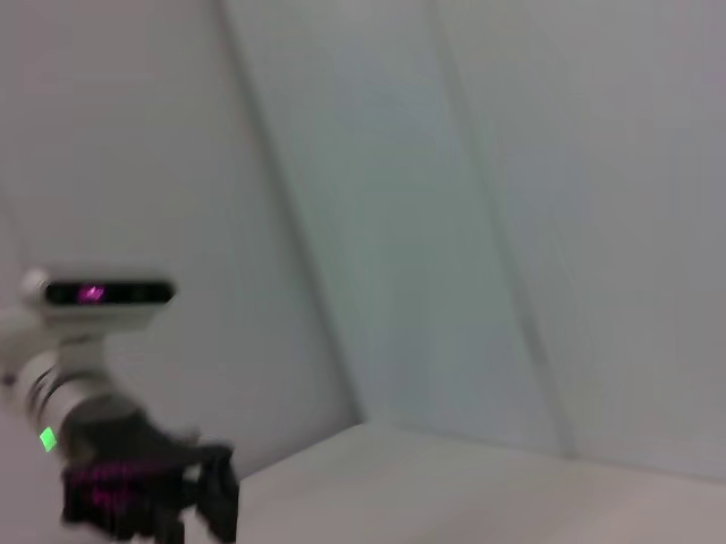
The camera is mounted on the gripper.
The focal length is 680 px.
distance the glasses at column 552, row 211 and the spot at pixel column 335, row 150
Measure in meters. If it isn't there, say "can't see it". can't see it
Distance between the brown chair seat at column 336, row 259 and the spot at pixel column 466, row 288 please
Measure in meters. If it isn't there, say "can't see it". can't see it
